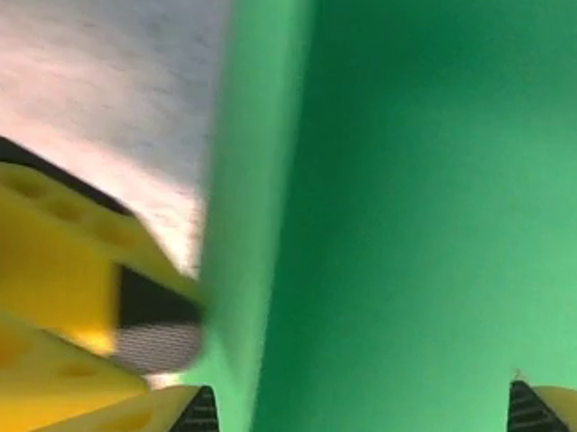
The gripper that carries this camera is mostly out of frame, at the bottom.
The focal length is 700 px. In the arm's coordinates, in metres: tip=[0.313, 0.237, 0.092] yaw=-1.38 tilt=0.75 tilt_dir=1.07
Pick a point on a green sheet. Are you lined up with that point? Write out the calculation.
Green sheet: at (460, 162)
Going straight down, the gripper lands at: (570, 309)
Offset right in the image: about -0.027 m
Offset up in the image: about 0.034 m
Image right, in the arm's axes = (cos(yaw), sin(yaw)) = (cos(-1.38), sin(-1.38)) = (0.190, -0.982)
Image up, in the arm's axes = (-sin(yaw), cos(yaw)) = (0.982, 0.190)
Move = offset right * image right + offset up * image up = -0.027 * (0.190, -0.982) + 0.034 * (0.982, 0.190) = (0.028, 0.033) m
Target = tip + move = (0.313, 0.237) + (0.028, 0.033) = (0.341, 0.270) m
Distance to move = sqrt(0.028^2 + 0.033^2) = 0.043 m
Lined up (within 0.02 m)? 0.043 >= 0.02, so no
